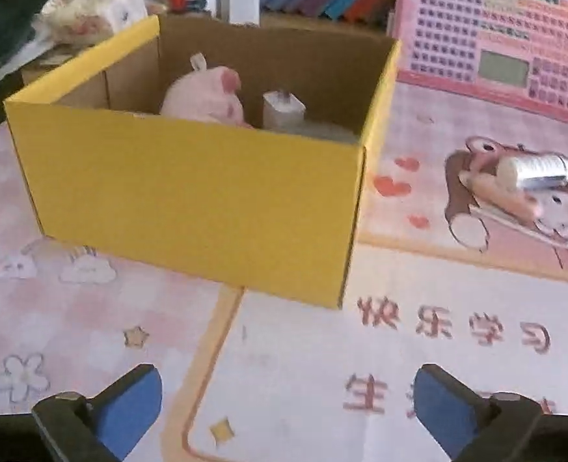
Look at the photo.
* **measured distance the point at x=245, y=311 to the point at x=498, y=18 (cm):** 52.9
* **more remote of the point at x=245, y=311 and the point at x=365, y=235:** point at x=365, y=235
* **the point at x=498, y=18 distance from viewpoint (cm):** 56.9
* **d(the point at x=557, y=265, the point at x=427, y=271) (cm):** 11.9
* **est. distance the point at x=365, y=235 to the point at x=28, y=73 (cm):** 45.8
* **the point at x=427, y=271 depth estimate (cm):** 34.3
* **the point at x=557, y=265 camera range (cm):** 35.3
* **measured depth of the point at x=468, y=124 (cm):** 53.6
